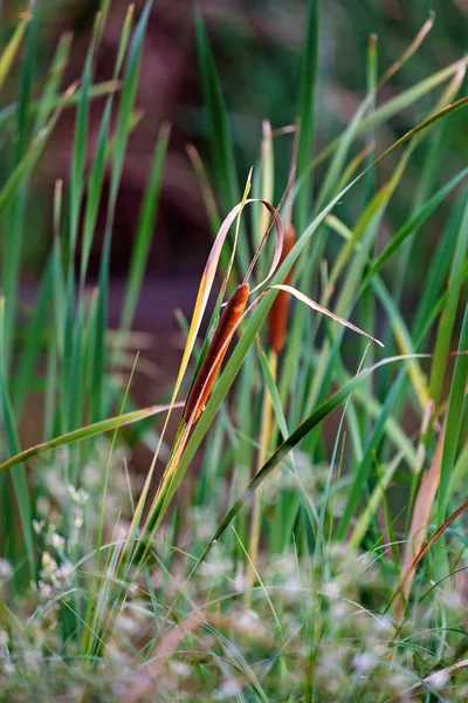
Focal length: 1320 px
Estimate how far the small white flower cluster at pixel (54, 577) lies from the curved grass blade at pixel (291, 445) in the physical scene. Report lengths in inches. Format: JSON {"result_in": 14.3}
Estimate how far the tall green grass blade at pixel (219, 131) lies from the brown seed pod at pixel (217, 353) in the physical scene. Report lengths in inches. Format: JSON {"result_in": 23.0}
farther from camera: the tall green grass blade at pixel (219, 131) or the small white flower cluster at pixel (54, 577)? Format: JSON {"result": "tall green grass blade"}
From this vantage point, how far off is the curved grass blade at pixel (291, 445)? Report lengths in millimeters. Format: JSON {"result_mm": 1337}
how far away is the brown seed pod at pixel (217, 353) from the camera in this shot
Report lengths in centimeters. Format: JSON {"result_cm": 134.2}
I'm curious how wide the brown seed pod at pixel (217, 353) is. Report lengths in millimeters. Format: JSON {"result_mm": 18}
